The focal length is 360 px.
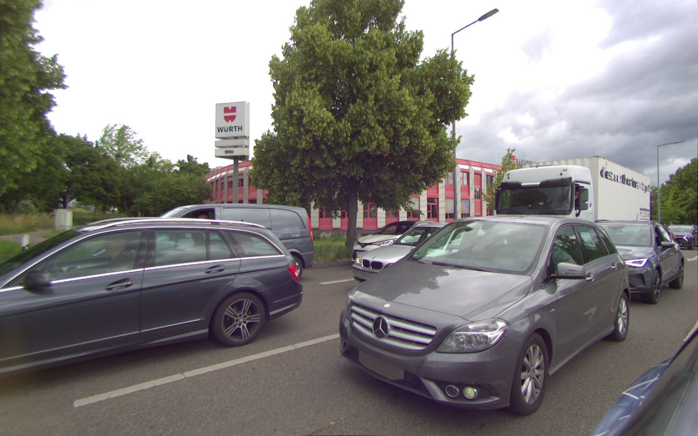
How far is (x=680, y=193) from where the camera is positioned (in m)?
51.0

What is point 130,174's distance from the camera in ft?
177

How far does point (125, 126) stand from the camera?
161ft

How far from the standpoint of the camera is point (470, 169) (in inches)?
1487

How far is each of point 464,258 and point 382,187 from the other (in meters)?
9.90

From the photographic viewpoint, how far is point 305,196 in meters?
14.4

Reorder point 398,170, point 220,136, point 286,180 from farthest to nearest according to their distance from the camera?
1. point 220,136
2. point 398,170
3. point 286,180

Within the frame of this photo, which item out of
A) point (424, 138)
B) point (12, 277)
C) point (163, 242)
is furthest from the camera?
point (424, 138)

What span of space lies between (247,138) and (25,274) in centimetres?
1990

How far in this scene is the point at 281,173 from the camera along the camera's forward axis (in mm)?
14124

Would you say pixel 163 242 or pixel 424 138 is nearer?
pixel 163 242

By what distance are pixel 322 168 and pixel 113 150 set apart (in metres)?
47.4

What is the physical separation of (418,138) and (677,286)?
786 cm

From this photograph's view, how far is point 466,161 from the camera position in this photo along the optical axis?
3790 centimetres

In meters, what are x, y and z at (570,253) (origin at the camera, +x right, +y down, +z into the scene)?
(2.40, 0.41, 3.83)

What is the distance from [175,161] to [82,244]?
6331cm

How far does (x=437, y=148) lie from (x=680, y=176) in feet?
187

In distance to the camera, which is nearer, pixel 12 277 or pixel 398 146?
pixel 12 277

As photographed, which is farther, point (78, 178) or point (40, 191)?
point (78, 178)

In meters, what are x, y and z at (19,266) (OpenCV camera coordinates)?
(-2.81, 0.44, 3.13)

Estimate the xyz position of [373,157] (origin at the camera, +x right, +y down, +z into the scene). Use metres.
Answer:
(1.11, -2.06, 13.83)

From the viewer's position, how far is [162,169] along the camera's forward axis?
62425 millimetres

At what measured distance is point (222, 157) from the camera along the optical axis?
23.0 metres
